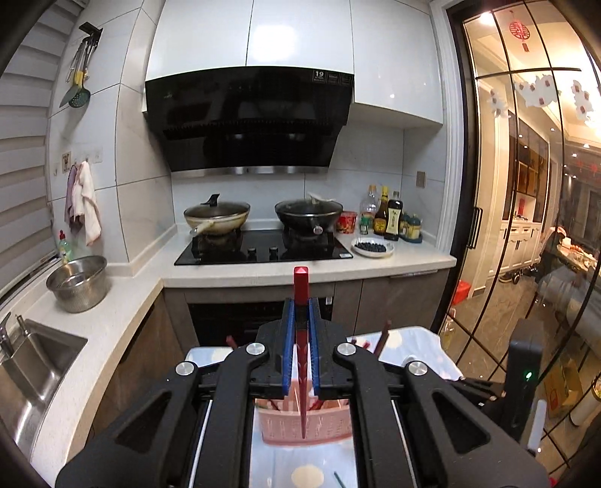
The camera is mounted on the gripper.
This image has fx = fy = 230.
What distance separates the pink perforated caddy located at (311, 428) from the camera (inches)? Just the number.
10.9

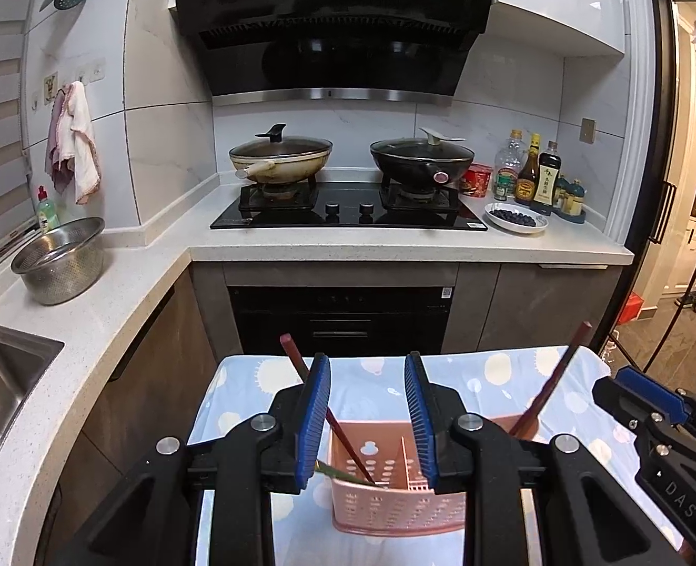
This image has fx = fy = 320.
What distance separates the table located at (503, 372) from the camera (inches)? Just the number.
18.3

